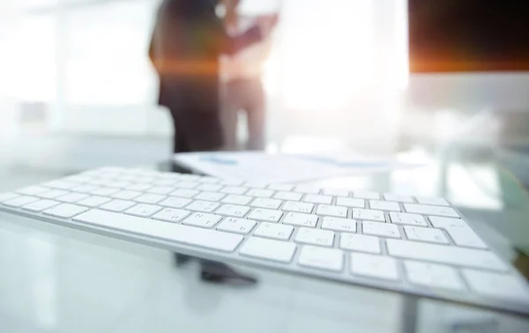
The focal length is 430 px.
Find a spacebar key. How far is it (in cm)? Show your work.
Location: (161, 229)
Opposite edges: (73, 218), (239, 243)
Size in pixels = √((239 − 73)² + (243 − 218)²) = 168 px
Real size ≈ 9.1 cm
Depth = focal length × real size ÷ size in pixels = 430 × 9.1 ÷ 168 = 23.3 cm
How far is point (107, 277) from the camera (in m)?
0.210
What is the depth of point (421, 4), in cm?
48.2
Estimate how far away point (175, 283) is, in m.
0.203
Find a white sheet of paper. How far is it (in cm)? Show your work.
Location: (283, 166)
Opposite edges: (175, 160), (413, 166)
Size in pixels = √((413 − 175)² + (166 − 160)²) = 238 px
Real size ≈ 24.1 cm
Depth = focal length × real size ÷ size in pixels = 430 × 24.1 ÷ 238 = 43.5 cm
